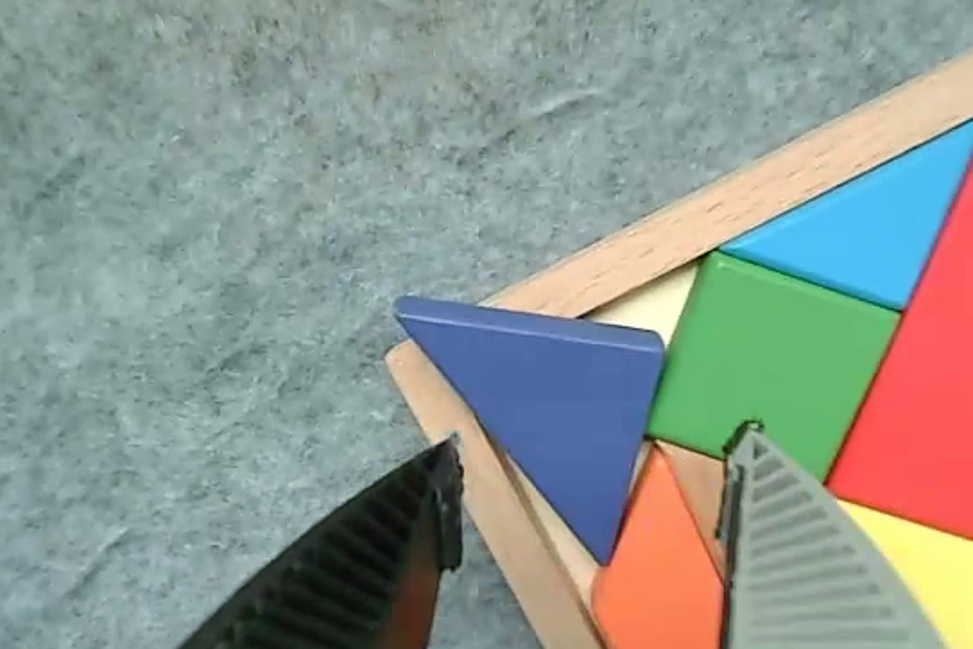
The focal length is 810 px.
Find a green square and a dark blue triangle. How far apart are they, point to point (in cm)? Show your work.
Green square: pixel (783, 352), depth ~ 14.5 cm
Dark blue triangle: pixel (561, 388), depth ~ 13.9 cm
Difference across the image ~ 4.0 cm
Depth difference = 14.5 - 13.9 = 0.6 cm
Distance = sqrt(difference across the image**2 + depth difference**2) = sqrt(4.0**2 + 0.6**2) = 4.0 cm
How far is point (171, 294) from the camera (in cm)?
15.7
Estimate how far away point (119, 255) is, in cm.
15.6
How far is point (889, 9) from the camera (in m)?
0.139
